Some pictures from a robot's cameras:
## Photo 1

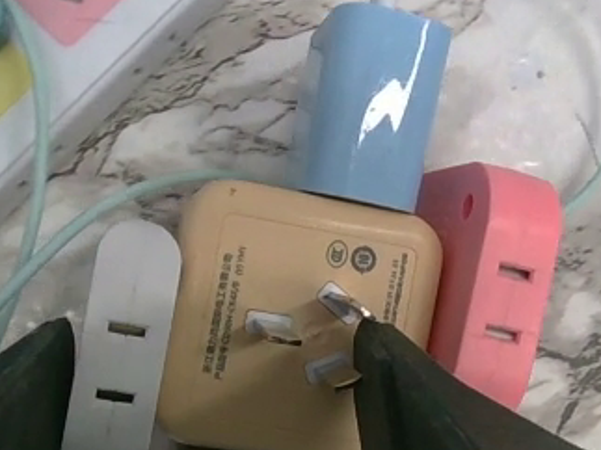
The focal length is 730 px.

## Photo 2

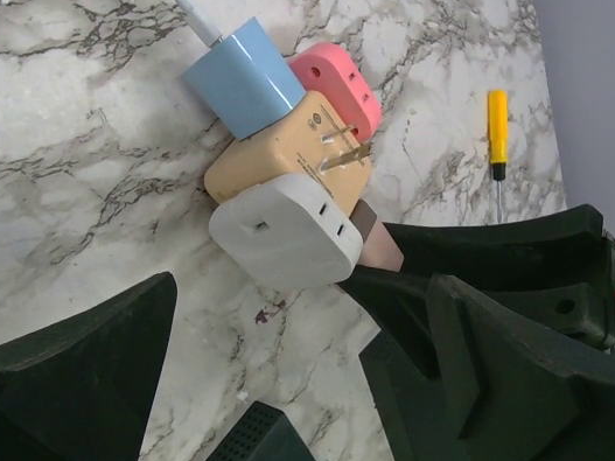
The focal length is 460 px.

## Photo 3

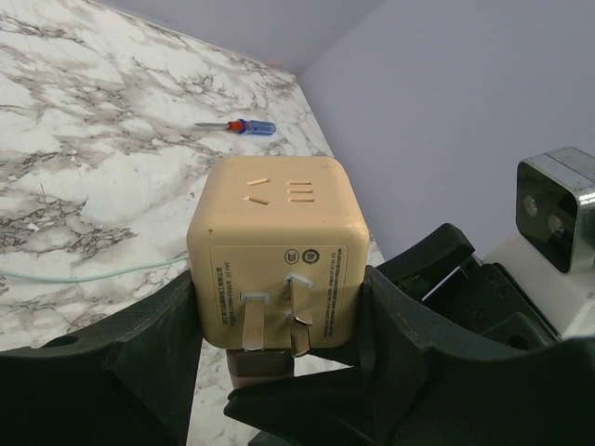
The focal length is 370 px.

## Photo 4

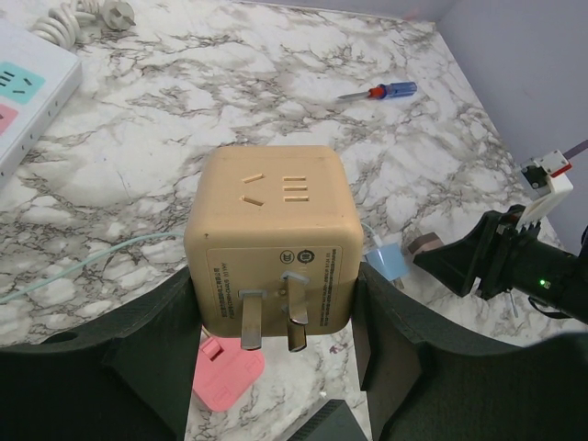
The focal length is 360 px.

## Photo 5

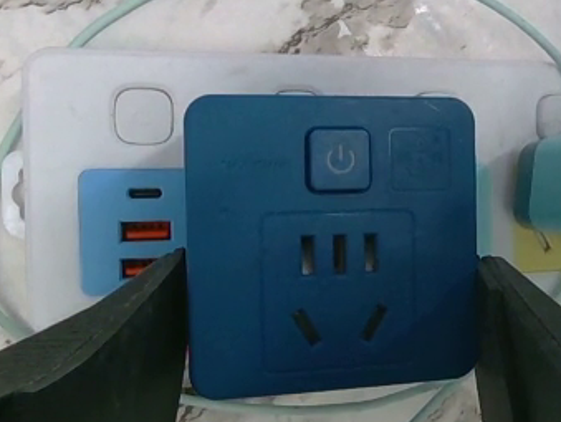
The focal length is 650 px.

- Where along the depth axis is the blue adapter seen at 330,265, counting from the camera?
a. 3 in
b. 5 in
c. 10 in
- b
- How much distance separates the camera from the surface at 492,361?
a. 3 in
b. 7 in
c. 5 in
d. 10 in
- c
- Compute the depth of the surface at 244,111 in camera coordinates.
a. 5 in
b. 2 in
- a
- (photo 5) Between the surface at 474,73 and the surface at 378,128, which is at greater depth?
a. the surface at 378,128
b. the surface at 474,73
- b
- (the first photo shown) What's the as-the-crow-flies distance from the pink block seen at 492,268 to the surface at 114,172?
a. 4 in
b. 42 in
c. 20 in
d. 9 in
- a
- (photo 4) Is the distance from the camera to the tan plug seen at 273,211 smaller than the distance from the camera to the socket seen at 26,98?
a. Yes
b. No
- a
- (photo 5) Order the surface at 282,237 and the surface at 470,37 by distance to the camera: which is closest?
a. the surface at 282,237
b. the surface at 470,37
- a
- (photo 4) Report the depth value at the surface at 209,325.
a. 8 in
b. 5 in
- b
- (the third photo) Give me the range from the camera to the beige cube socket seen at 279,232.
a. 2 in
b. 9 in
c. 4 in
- c
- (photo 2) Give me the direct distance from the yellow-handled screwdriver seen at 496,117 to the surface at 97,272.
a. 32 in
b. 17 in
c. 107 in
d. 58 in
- b
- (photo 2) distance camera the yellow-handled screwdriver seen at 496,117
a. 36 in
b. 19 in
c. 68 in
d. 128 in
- b
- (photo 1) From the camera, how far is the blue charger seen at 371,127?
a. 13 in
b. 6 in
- b
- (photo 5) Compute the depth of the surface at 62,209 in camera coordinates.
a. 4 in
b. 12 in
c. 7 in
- c
